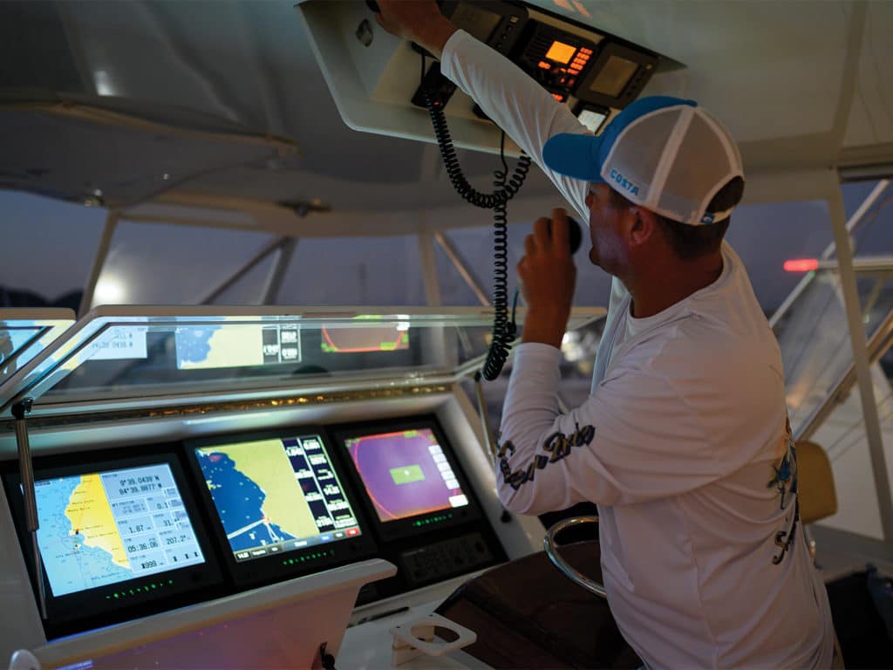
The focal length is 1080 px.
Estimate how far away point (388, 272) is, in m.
2.41
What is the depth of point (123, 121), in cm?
181.0
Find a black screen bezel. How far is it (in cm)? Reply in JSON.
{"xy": [296, 556], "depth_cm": 190.4}
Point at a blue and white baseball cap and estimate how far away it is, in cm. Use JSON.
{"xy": [656, 158], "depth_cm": 137.5}
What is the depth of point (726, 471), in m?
1.38
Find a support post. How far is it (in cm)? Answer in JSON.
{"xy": [30, 492], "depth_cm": 158.8}
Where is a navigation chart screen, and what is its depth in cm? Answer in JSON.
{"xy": [113, 527], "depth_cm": 173.6}
